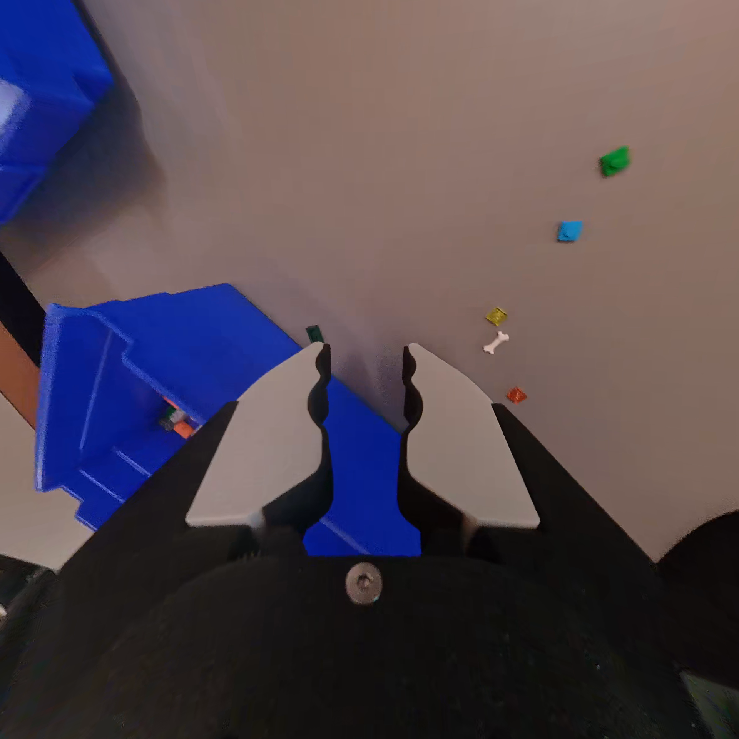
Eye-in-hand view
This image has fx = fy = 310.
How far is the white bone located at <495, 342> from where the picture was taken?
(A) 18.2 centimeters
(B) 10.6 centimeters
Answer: A
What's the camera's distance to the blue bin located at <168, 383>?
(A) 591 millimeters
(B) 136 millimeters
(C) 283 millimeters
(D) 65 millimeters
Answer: B
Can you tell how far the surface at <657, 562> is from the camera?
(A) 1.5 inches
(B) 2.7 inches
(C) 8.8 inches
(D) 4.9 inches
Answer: C
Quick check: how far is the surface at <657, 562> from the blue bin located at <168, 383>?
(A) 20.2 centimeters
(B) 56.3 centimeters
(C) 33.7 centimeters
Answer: C
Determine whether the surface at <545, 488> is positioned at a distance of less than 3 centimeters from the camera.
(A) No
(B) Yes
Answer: A
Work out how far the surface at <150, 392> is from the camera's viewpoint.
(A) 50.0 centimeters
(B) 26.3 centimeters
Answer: B
